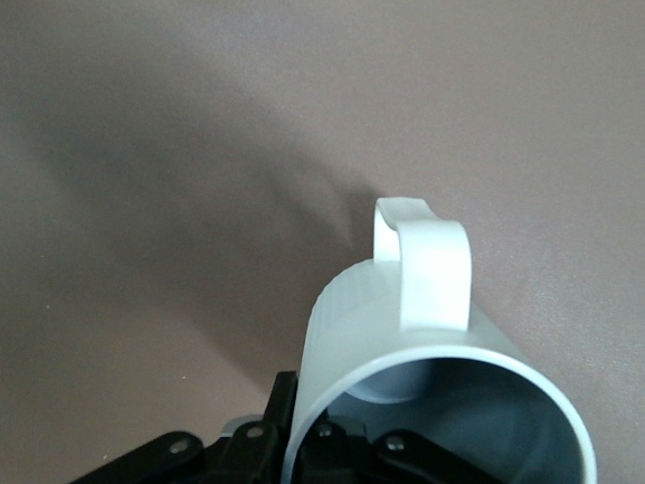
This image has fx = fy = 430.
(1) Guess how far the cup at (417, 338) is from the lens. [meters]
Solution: Approximately 0.106 meters.
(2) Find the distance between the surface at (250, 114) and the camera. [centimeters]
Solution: The depth is 20.7 centimeters.
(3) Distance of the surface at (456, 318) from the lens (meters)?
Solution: I'd say 0.109 meters.
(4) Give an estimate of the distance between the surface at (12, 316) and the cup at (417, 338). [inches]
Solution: Straight line: 8.5 inches.
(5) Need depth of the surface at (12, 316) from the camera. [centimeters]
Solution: Estimated at 22.3 centimeters.
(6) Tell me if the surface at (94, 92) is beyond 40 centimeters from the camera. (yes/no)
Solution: No.
